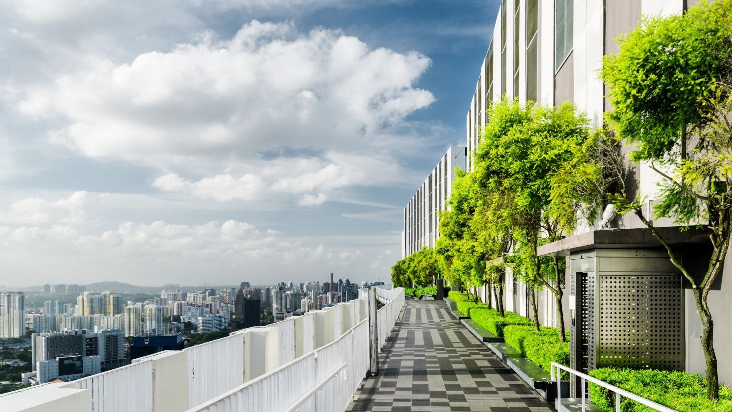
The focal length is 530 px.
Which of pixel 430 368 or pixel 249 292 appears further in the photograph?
pixel 249 292

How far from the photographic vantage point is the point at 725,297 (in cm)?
739

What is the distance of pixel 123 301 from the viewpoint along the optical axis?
80.1 feet

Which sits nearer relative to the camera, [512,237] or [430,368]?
[430,368]

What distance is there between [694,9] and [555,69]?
10.8 m

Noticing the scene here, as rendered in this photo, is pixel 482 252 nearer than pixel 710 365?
No

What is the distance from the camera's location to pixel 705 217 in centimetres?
672

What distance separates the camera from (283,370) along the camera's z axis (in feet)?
16.6

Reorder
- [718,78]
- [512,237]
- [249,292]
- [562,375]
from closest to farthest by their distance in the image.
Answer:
1. [718,78]
2. [562,375]
3. [512,237]
4. [249,292]

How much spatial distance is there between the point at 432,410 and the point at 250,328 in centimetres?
329

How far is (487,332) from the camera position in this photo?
19.6 meters

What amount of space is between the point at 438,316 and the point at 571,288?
24310mm

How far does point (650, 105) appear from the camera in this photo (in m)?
6.23

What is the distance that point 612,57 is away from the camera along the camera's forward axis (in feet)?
22.8

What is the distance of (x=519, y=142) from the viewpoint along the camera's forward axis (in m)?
12.5

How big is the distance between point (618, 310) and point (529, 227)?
6.50 meters

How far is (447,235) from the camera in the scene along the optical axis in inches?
1193

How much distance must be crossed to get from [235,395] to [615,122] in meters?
5.87

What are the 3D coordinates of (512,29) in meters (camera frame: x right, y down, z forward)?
(6.44, -7.77, 23.36)

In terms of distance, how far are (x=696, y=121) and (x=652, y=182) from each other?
3903mm

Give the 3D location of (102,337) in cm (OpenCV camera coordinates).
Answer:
(-603, 300, 1216)

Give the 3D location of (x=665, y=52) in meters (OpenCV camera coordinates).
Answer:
(3.33, -1.71, 5.92)

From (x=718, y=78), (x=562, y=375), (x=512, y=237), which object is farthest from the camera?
(x=512, y=237)
